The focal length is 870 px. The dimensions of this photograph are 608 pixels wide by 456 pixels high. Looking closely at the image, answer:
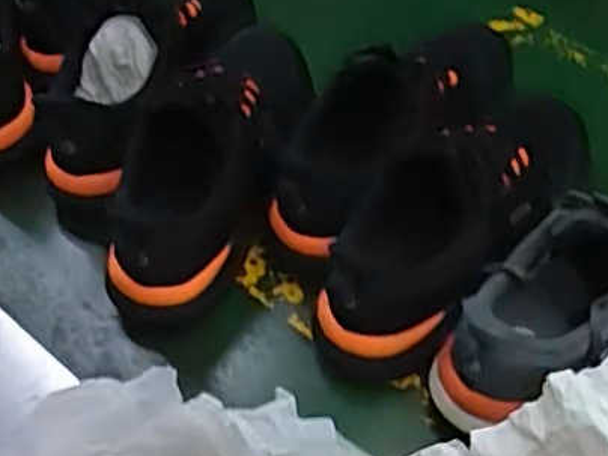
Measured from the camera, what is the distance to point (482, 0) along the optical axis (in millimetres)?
1090

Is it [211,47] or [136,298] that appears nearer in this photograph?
[136,298]

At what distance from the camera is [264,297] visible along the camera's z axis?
2.362 ft

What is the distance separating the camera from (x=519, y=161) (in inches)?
27.01

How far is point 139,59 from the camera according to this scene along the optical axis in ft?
2.491

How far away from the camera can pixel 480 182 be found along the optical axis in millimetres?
632

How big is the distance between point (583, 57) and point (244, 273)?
42.2 cm

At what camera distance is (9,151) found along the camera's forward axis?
31.75 inches

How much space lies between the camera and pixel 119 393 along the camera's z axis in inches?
21.28

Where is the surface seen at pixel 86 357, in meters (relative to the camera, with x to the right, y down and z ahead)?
(-0.176, 0.105, 0.701)

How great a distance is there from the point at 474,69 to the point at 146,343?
15.57 inches

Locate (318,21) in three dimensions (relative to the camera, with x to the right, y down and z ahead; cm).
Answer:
(1.7, -24.4, 104.2)

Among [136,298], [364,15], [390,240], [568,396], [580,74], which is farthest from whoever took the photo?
[364,15]

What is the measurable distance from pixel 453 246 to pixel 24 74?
48.0 cm

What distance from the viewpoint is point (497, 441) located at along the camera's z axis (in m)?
0.254

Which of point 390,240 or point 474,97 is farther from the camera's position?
point 474,97

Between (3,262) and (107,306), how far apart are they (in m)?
0.120

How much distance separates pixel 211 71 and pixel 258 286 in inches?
7.45

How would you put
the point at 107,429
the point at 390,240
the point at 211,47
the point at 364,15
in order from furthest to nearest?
the point at 364,15
the point at 211,47
the point at 390,240
the point at 107,429

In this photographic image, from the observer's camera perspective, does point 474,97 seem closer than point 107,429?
No

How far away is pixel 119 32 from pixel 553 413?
0.612 meters

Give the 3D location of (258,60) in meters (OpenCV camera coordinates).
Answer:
(-0.040, -0.146, 0.767)

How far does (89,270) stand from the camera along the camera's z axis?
2.461 ft
